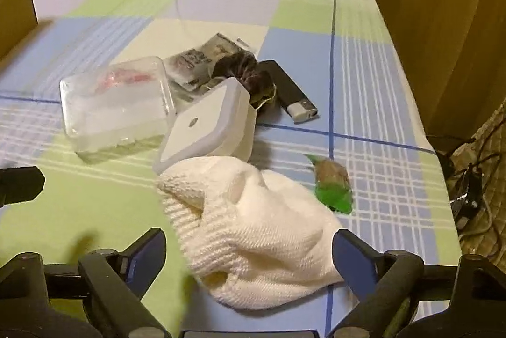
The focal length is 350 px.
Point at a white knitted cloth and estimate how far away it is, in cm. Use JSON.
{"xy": [253, 233], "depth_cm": 15.7}
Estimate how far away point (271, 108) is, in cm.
29.0
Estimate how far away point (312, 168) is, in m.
0.250
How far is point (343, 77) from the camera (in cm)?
33.2
